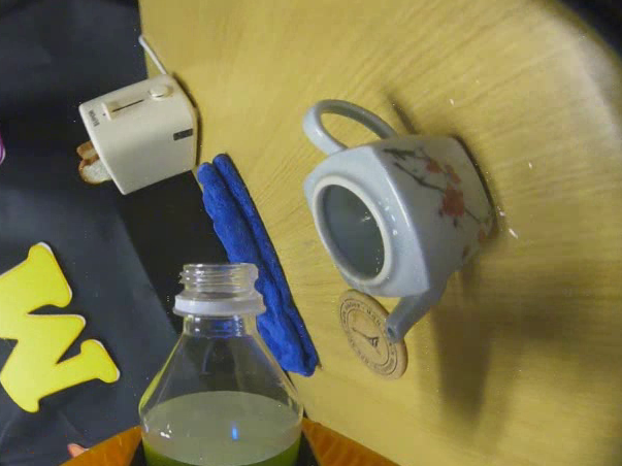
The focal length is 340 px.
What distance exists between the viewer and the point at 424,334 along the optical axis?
8.55 inches

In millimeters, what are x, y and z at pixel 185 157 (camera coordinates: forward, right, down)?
(493, -193, -145)

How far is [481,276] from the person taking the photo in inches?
6.26

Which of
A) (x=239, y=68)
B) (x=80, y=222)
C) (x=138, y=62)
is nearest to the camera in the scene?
(x=239, y=68)

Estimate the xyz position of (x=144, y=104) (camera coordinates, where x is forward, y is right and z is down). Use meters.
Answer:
(0.370, -0.202, -0.205)

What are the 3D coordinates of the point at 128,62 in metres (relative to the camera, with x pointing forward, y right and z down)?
(0.565, -0.355, -0.457)

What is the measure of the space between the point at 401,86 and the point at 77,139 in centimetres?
65.0

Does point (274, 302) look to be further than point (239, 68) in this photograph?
Yes

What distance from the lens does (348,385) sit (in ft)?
1.214

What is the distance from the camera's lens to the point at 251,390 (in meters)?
0.087

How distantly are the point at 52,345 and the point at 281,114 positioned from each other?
23.91 inches

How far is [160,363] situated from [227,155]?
1.480ft

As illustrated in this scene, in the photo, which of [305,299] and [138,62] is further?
[138,62]

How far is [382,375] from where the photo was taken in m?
0.287

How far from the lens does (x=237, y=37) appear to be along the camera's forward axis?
0.243 meters

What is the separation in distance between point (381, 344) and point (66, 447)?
72.6cm

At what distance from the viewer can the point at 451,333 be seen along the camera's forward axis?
0.192 metres

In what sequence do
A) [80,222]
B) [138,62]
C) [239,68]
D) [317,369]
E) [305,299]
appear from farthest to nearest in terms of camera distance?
[138,62] > [80,222] > [317,369] > [305,299] > [239,68]

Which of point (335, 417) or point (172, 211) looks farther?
point (172, 211)

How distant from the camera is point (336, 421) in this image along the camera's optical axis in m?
0.456

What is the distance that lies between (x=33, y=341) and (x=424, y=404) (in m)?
0.663

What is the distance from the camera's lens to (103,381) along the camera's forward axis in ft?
1.579

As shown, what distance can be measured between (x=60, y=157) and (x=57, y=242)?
0.208 meters
